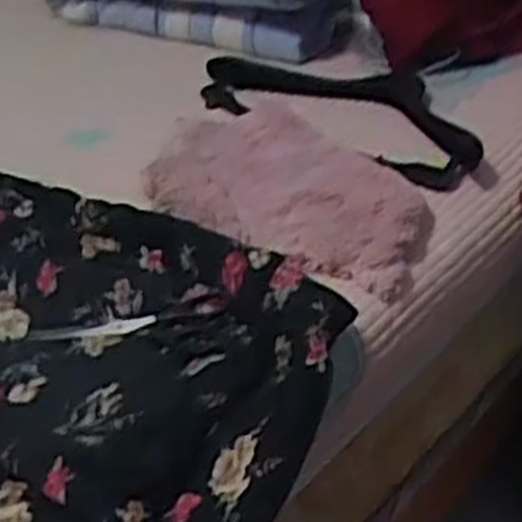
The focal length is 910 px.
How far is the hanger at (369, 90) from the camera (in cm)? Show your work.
Endpoints: (210, 58), (483, 158)
Actual span ≈ 30.2 cm
Apparent span = sqrt((483 - 210)^2 + (158 - 58)^2) = 291 px
Distance from the camera = focal length * actual span / apparent span = 910 * 30.2 / 291 = 94.4 cm
